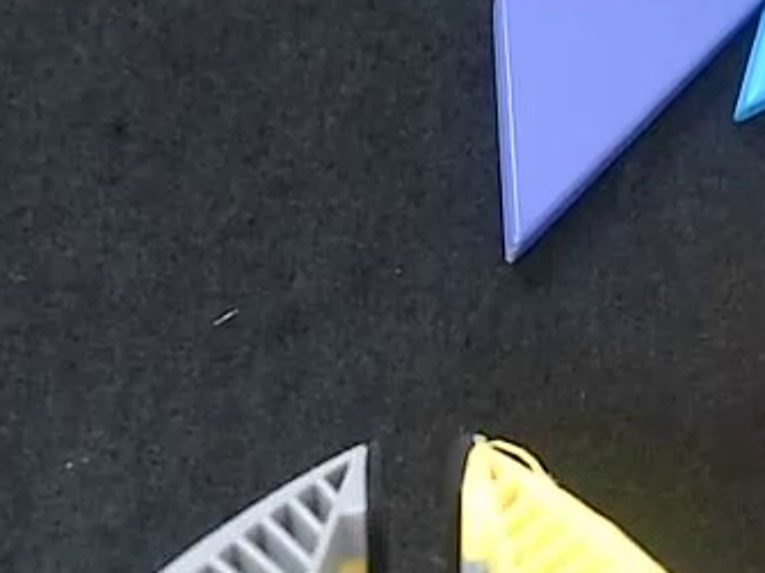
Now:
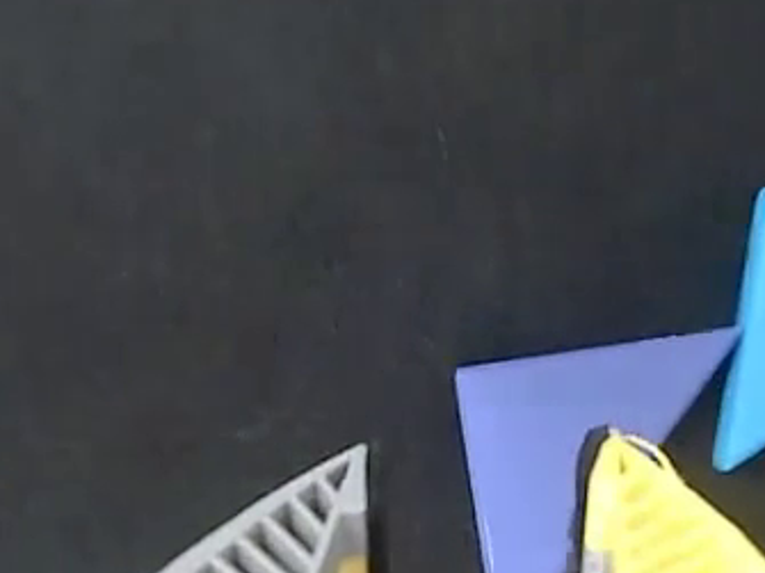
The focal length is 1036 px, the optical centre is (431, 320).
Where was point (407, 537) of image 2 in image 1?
[426, 161]
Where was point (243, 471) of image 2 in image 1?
[272, 84]
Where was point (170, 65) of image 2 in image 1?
out of view
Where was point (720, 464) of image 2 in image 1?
[740, 118]
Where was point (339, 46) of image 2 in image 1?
out of view
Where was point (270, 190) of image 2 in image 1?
out of view
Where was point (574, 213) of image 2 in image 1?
out of view
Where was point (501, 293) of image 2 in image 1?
out of view
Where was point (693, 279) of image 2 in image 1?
out of view
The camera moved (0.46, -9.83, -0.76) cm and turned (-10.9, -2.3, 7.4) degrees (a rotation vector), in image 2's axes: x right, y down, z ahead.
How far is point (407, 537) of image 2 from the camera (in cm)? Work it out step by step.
Same point in image 1: (426, 161)
Lens distortion: small
With the camera's turn undone = (426, 161) rotated by (10.9, 2.3, -7.4) degrees = (434, -50)
Shift in y = -50 − 537 = -587 px
Pixels from centre = -50 − 320 = -370 px
Depth = (focal length × move down − pixels from centre × move ahead) / shift = (1036 × (-9.83) − (-370) × (-0.76)) / (-587) = (-10183.88 − 281.2) / (-587) = -10465.08 / (-587) = 17.8 cm
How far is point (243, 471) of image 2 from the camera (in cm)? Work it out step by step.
Same point in image 1: (272, 84)
Lens distortion: small
With the camera's turn undone = (272, 84) rotated by (10.9, 2.3, -7.4) degrees = (262, -111)
Shift in y = -111 − 471 = -582 px
Pixels from centre = -111 − 320 = -431 px
Depth = (focal length × move down − pixels from centre × move ahead) / shift = (1036 × (-9.83) − (-431) × (-0.76)) / (-582) = (-10183.88 − 327.56) / (-582) = -10511.44 / (-582) = 18.1 cm
